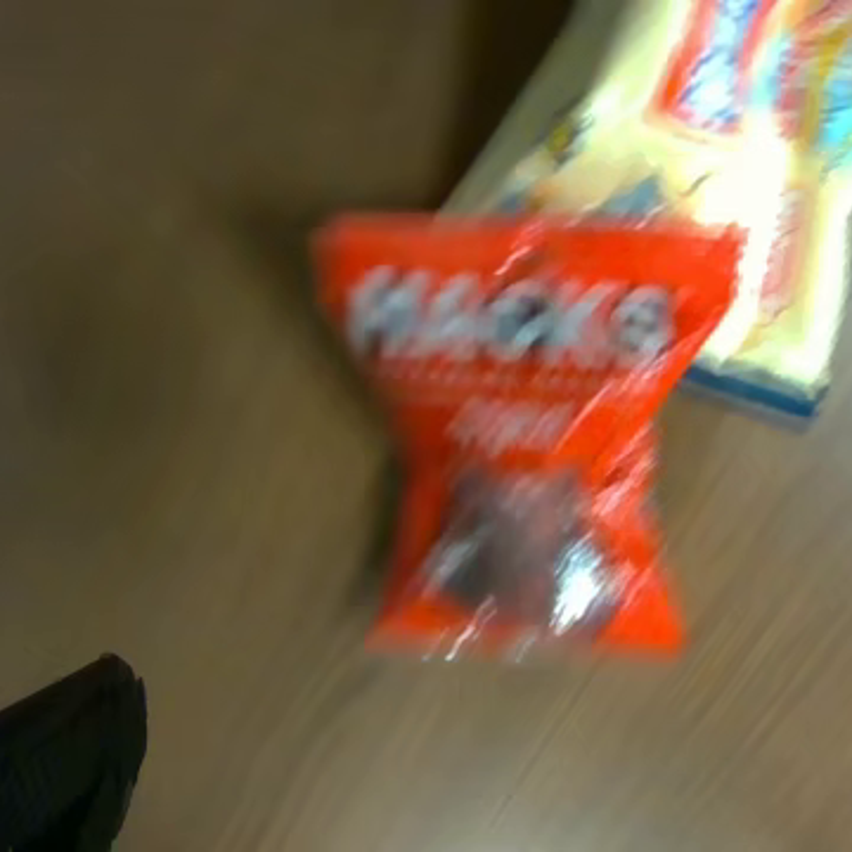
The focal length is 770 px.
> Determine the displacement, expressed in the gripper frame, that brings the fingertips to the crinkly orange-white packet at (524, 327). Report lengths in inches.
0.1 to the right, then 0.2 up, then 5.4 forward
